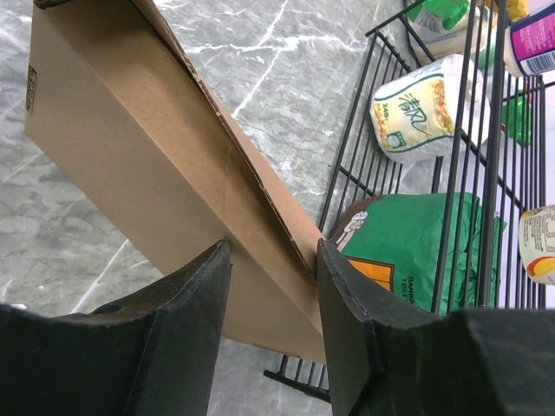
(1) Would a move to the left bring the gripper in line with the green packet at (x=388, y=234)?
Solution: No.
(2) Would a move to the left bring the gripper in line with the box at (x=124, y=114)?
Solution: Yes.
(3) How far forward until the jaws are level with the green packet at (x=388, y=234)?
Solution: 7.9 centimetres.
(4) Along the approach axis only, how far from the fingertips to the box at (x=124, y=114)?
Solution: About 2.4 centimetres along the axis.
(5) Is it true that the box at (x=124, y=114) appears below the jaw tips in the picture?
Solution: No.
